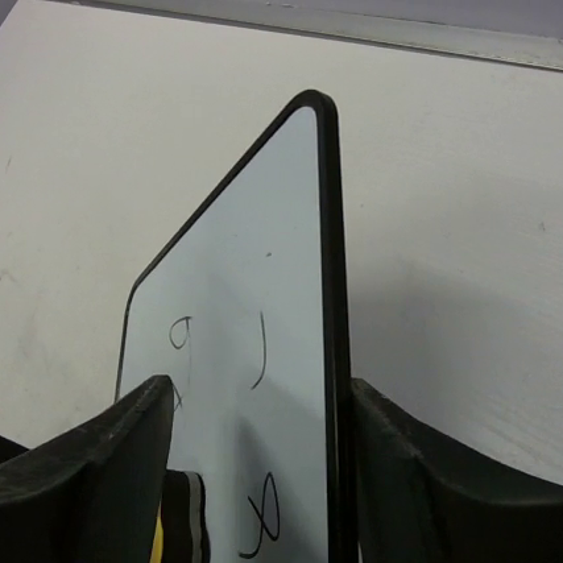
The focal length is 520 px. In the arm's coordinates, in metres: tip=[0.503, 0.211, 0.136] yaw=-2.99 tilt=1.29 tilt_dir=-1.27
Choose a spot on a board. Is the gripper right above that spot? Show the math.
Board: pixel (236, 313)
Where the gripper would land: (257, 386)
Offset right in the image ~ -0.014 m
Offset up in the image ~ 0.030 m
Image right, in the arm's axes = (cos(yaw), sin(yaw)) = (cos(-2.99), sin(-2.99)) = (-0.989, -0.151)
Image up, in the arm's axes = (-sin(yaw), cos(yaw)) = (0.151, -0.989)
Move = offset right * image right + offset up * image up = -0.014 * (-0.989, -0.151) + 0.030 * (0.151, -0.989) = (0.018, -0.028) m
Goal = tip + move = (0.503, 0.211) + (0.018, -0.028) = (0.521, 0.183) m
Length of the move = sqrt(0.018**2 + (-0.028)**2) = 0.033 m
Lined up (within 0.02 m)? 0.033 >= 0.02, so no
